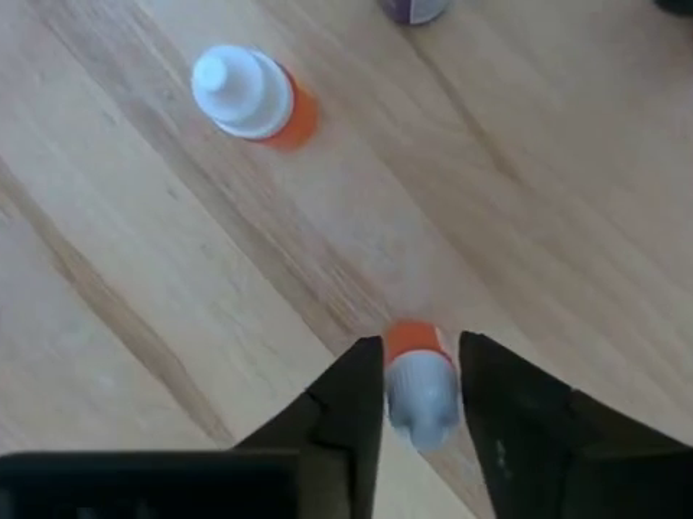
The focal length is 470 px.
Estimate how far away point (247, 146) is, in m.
0.13
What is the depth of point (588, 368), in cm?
13.3
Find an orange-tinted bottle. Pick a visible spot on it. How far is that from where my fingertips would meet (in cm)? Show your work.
Where the fingertips would meet: pixel (418, 346), depth ≈ 11.0 cm
Orange-tinted bottle: pixel (250, 95), depth ≈ 8.5 cm
Ahead = object depth - fingertip depth = 8.5 - 11.0 = -2.5 cm
Right of the fingertips ≈ -3.3 cm
Down from the fingertips ≈ -5.0 cm
Straight-line distance = √(ahead² + right² + down²) = √((-2.5)² + (-3.3)² + (-5.0)²) = 6.5 cm
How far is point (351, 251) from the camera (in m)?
0.13
